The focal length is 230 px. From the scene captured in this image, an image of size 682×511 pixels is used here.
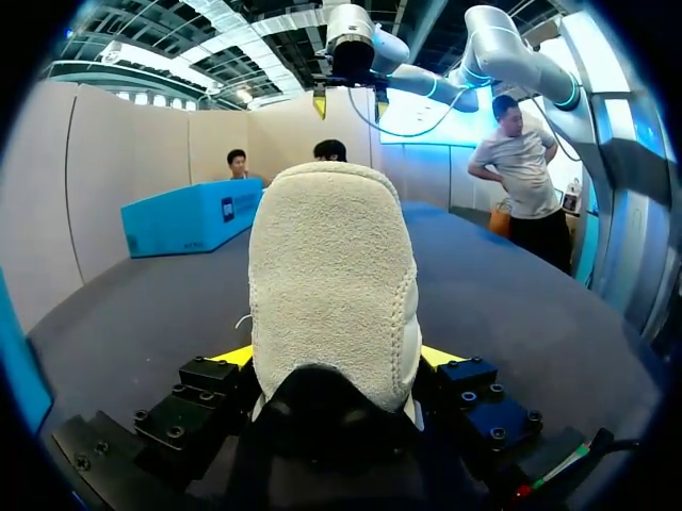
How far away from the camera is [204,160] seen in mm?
2018

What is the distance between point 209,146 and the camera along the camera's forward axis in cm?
200.6

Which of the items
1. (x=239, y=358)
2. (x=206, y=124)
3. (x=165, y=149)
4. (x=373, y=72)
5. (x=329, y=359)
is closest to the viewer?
(x=329, y=359)

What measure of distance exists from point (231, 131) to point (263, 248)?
2.86 metres

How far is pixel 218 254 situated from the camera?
0.39 m

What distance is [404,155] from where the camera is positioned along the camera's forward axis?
1.98 meters

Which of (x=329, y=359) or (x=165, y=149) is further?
(x=165, y=149)

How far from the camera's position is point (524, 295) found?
0.661ft

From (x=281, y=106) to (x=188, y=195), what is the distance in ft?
8.02

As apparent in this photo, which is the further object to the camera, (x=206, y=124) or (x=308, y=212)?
(x=206, y=124)

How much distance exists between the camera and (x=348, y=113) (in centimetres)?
199.2

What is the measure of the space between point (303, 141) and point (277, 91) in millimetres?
3320

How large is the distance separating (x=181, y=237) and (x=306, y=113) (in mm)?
2320

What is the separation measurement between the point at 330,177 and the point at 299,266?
0.04 m

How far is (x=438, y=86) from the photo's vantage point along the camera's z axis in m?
0.49

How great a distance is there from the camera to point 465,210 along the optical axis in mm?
1404

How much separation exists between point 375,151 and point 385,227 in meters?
2.29

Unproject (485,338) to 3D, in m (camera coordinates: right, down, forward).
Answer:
(0.123, 0.065, 0.153)

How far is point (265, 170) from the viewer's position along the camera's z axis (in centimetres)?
242.5

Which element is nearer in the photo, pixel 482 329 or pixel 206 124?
pixel 482 329

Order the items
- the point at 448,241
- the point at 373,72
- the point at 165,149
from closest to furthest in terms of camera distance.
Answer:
the point at 373,72, the point at 448,241, the point at 165,149

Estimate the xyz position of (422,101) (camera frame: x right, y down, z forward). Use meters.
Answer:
(0.713, -1.363, 1.484)

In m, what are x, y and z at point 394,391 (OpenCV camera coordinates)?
(0.021, 0.049, 0.072)
